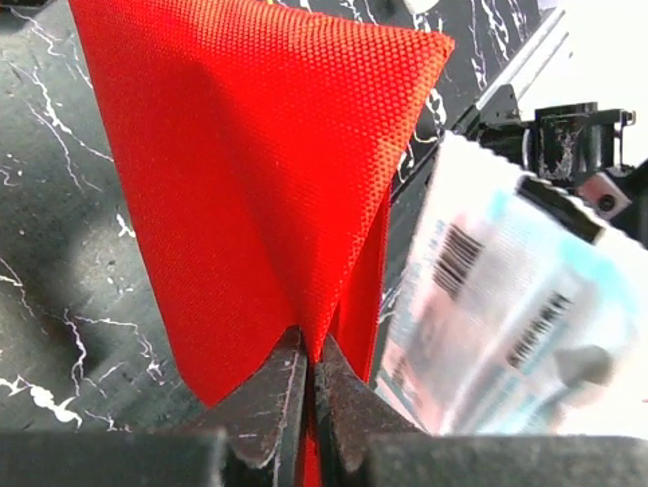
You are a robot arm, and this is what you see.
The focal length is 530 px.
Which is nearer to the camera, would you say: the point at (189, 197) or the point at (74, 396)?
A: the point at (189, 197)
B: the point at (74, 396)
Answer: A
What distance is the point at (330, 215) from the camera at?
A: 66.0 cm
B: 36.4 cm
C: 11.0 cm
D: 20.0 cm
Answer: C
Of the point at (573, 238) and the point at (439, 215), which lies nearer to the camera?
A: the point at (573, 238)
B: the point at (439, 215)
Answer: A
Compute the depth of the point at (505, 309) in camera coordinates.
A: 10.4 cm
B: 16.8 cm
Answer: A
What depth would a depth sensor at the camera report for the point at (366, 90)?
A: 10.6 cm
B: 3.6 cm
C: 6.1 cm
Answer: A
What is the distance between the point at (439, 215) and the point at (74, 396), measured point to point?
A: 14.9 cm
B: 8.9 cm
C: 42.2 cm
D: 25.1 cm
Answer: D
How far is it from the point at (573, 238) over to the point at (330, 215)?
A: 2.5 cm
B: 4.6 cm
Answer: B
